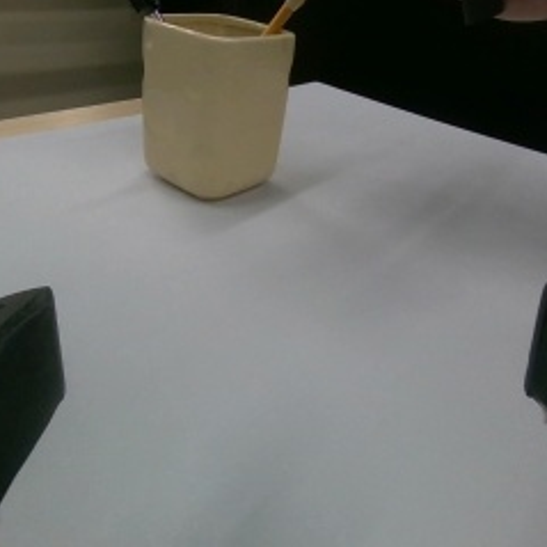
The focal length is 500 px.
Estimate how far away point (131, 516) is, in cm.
16.5
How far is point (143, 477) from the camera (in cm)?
17.7
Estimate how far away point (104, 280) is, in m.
0.269
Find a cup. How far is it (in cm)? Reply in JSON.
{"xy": [216, 65], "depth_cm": 30.0}
